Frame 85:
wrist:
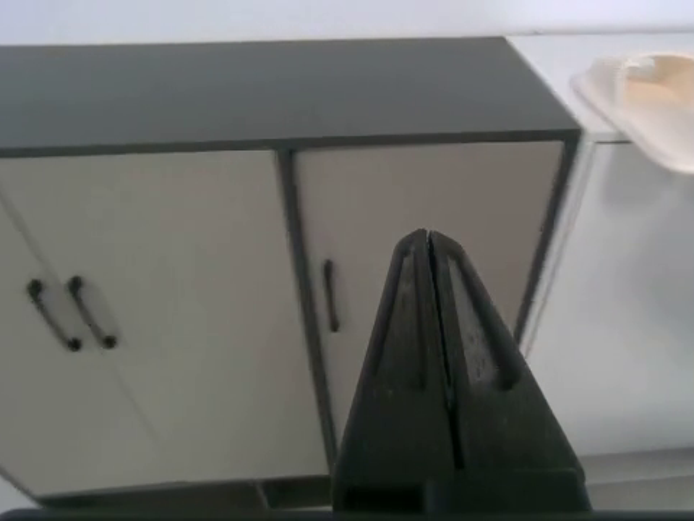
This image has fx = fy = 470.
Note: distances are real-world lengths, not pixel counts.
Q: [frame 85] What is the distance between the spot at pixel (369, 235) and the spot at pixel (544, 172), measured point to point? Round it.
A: around 2 inches
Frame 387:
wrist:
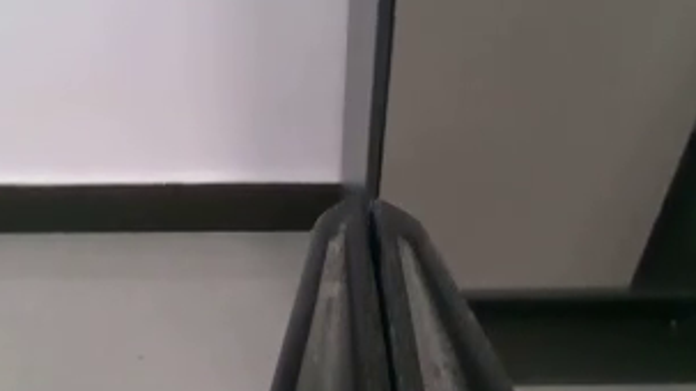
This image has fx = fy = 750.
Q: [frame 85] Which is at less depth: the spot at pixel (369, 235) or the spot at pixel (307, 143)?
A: the spot at pixel (307, 143)
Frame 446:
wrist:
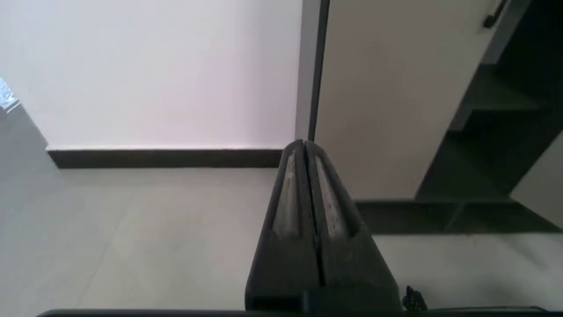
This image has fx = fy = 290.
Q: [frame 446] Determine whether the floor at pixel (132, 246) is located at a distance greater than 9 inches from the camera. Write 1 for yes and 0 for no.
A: 1
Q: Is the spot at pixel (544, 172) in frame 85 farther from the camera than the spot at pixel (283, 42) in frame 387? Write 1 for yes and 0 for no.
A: 0
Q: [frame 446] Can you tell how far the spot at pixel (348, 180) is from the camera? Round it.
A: around 18 inches
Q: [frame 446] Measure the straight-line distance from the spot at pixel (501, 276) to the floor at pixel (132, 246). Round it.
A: around 26 inches
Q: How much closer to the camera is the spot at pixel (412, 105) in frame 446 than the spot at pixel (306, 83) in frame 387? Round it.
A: 11 inches
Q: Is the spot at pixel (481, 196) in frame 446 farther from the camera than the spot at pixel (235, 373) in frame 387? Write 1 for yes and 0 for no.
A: 0
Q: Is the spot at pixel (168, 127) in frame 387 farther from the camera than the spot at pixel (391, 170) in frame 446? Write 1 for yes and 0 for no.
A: 1
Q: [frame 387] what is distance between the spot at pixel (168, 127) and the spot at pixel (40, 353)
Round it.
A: around 9 inches
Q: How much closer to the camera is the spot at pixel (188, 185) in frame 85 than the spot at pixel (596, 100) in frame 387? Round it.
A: 12 inches
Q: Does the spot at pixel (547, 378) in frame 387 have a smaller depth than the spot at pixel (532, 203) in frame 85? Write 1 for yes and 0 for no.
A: 0
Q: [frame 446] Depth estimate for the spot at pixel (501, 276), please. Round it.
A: around 19 inches
